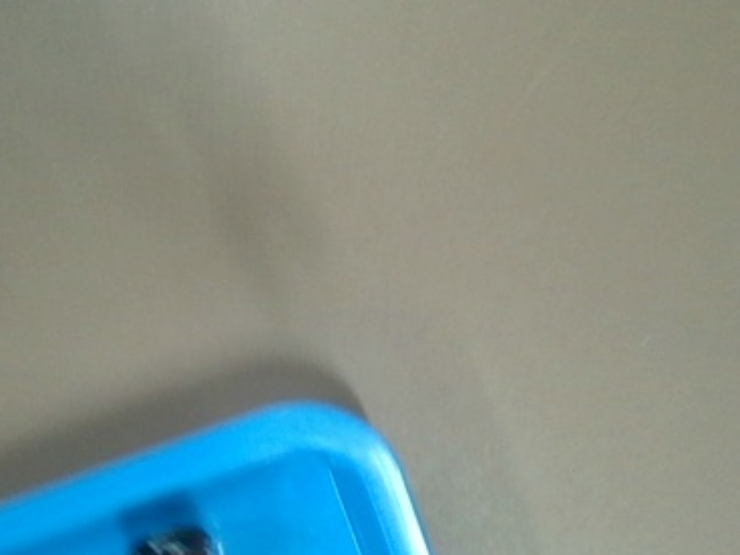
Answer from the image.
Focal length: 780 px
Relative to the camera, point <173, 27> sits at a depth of 27.1 cm.
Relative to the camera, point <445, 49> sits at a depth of 28.4 cm.
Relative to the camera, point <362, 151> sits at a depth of 28.2 cm.
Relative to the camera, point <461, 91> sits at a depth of 28.6 cm.
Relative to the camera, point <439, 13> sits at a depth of 28.3 cm.
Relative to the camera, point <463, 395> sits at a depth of 29.4 cm.
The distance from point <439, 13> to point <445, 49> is 1.3 cm.
